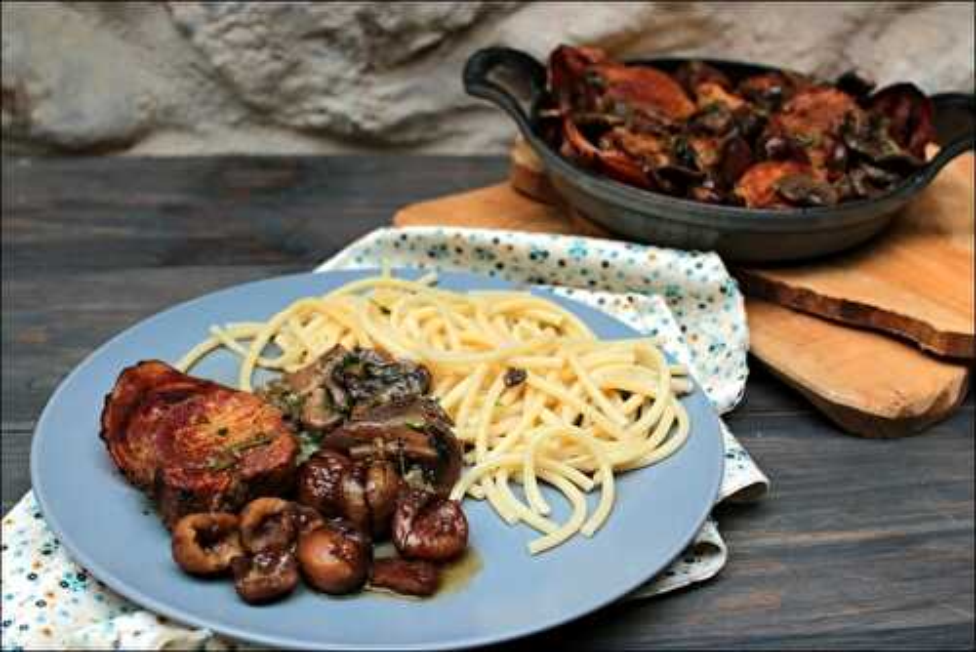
(1) Planning a pinch grasp: is the seared meat slice at (196, 442) narrower than the 160 mm finger gap? (Y/N)
Solution: Y
(2) longest dimension the food in skillet at (734, 131)
Solution: I'd say 187 mm.
(3) Please give distance of the mushroom slice in pan at (906, 116) from the food in skillet at (734, 131).
Solution: Best guess: 102 mm.
(4) Determine the length of the browned mushroom at (403, 440).
Solution: I'd guess 47 mm.
(5) Please identify which of the seared meat slice at (196, 442) and the wooden plank at (773, 330) is nearest the camera.
Solution: The nearer one is the seared meat slice.
